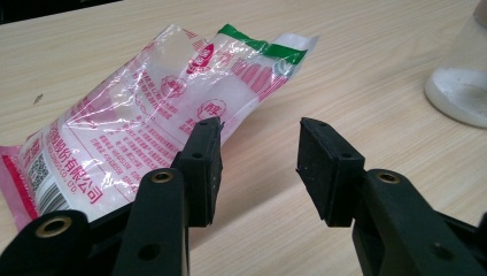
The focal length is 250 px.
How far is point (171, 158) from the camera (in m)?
0.144
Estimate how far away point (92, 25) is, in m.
0.358
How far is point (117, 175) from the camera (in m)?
0.139
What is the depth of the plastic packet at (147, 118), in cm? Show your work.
Real size ≈ 20.5 cm
Endpoints: (14, 214), (257, 40)
Size in the image = √((257 - 14)² + (214 - 40)²) = 299 px
Depth = focal length · real size / size in the image = 250 · 20.5 / 299 = 17.1 cm
